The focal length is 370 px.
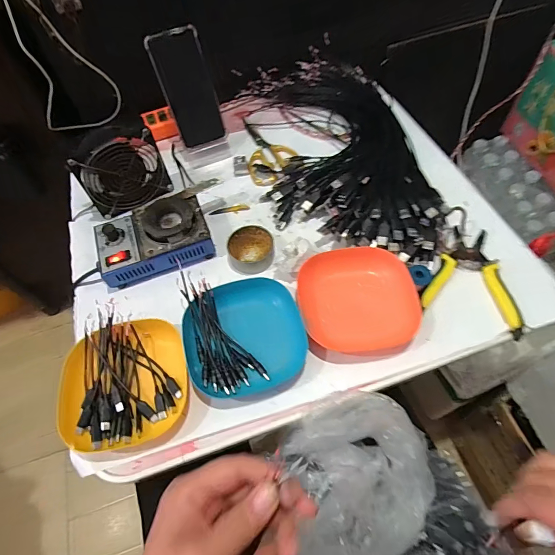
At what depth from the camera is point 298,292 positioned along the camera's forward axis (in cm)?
46.6

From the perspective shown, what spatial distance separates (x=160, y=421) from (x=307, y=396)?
16.4 centimetres

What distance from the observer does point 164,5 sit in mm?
596

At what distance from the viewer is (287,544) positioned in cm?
22.9

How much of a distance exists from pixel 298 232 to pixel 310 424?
0.271m

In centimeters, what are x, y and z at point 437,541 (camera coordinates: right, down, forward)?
(14.9, 24.5, 34.2)

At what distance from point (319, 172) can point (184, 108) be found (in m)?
0.240

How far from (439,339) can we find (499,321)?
75 millimetres

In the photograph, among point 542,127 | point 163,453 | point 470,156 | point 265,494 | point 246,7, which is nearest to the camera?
point 265,494

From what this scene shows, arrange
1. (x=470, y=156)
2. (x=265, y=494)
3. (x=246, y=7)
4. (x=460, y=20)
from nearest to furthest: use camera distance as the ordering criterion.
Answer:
(x=265, y=494), (x=246, y=7), (x=460, y=20), (x=470, y=156)

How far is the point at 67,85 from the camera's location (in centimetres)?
58.8

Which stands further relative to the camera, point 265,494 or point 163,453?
point 163,453

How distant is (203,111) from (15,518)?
94.9cm

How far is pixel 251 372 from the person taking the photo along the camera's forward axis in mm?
422

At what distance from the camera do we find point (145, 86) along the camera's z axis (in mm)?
643

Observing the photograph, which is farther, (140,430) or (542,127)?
(542,127)

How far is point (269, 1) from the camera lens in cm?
63.1

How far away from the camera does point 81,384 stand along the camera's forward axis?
1.353 feet

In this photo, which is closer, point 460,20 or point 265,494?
point 265,494

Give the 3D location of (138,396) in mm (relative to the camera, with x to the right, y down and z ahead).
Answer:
(-159, 135, 420)

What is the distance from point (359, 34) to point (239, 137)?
297 millimetres

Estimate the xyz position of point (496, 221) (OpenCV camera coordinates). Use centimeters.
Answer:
(30.8, -7.8, 51.7)

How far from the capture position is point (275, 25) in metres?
0.652
